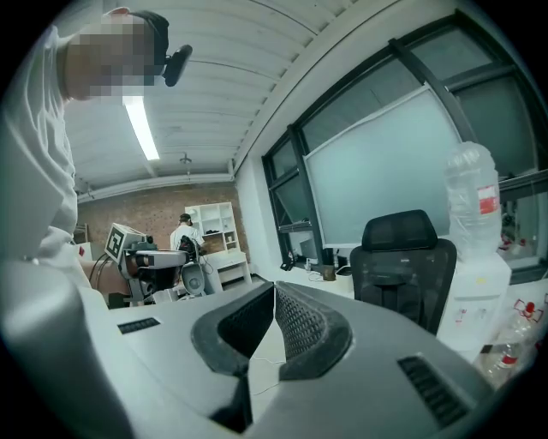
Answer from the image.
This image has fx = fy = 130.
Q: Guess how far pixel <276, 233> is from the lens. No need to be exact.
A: That's 245 cm.
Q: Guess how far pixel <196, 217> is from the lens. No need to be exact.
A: That's 252 cm.
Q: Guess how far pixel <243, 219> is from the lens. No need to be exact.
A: That's 316 cm.
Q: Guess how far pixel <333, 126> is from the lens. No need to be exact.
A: That's 132 cm.
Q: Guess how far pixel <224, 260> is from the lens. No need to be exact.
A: That's 243 cm.
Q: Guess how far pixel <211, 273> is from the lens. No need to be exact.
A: That's 209 cm.
